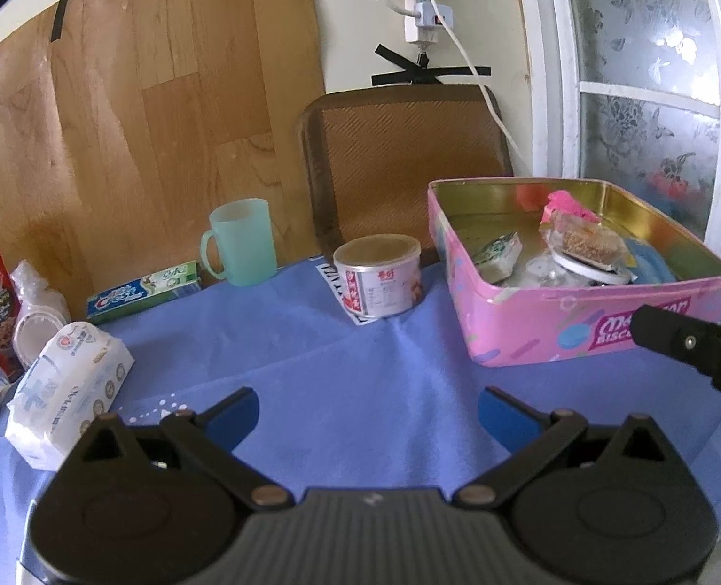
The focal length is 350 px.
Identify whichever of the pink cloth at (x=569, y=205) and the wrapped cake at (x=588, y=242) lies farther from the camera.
pink cloth
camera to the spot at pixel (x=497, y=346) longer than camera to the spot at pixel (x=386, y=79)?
nope
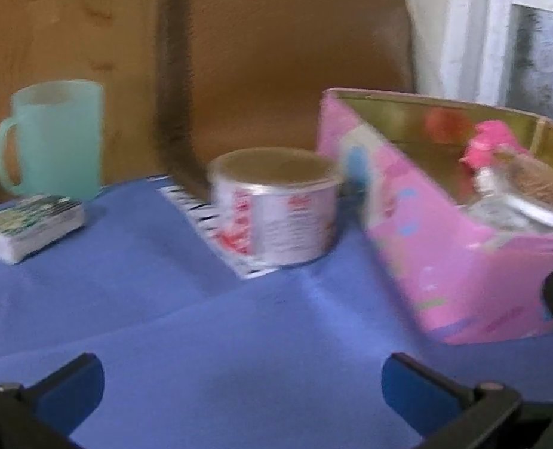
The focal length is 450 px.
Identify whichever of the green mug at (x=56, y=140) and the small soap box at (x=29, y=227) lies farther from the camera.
green mug
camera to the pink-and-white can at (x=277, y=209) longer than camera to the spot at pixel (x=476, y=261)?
yep
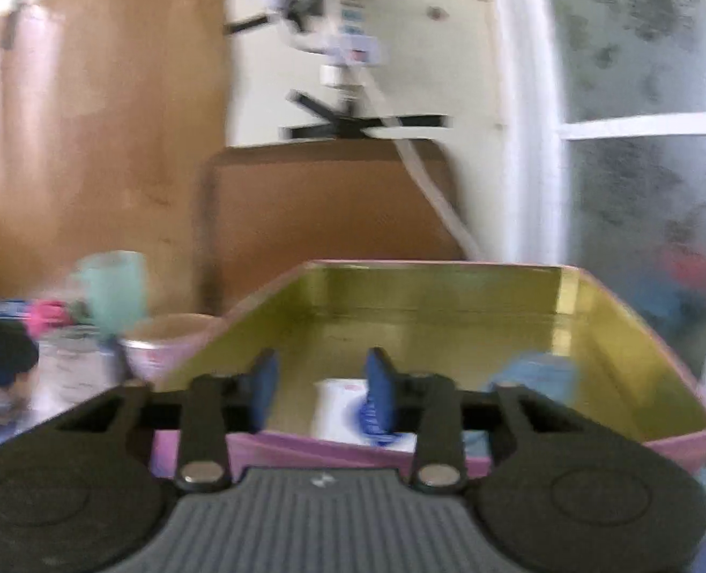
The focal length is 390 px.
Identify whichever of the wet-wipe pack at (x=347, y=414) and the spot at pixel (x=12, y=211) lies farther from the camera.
spot at pixel (x=12, y=211)
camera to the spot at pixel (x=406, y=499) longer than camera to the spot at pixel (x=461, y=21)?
nope
